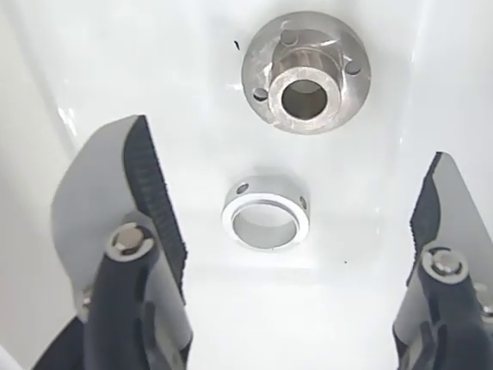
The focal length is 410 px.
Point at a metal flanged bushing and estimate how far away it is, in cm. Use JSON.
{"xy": [305, 67], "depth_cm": 15.8}
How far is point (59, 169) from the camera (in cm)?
23.2
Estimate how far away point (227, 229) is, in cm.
23.1
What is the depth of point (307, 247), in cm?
25.9
